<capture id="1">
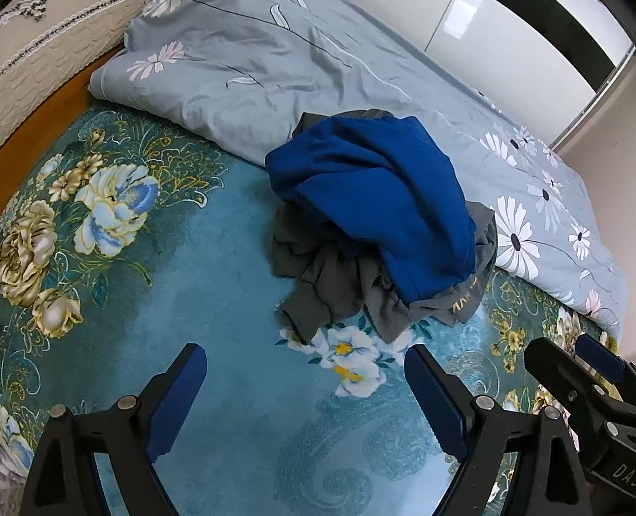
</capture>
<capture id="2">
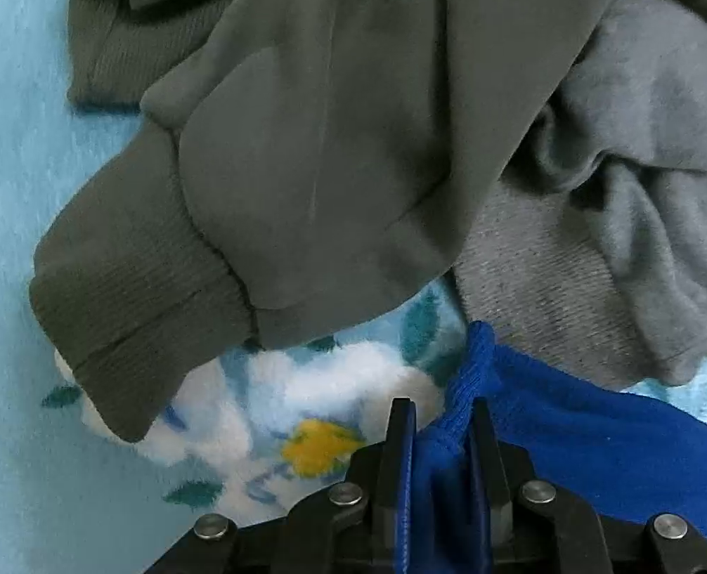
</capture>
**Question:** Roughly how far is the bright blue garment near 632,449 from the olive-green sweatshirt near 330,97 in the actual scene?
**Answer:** About 15.6cm, straight-line.

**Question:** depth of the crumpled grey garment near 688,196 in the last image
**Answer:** 12.7cm.

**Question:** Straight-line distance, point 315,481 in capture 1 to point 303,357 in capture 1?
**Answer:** I'd say 18.5cm.

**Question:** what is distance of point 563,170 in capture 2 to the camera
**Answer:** The depth is 12.0cm.

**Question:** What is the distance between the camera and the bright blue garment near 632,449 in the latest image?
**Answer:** Close to 12.7cm.

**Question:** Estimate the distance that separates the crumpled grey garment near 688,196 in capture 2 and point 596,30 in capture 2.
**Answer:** I get 7.6cm.

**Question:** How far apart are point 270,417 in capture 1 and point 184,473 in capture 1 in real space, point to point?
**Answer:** About 15.7cm apart.

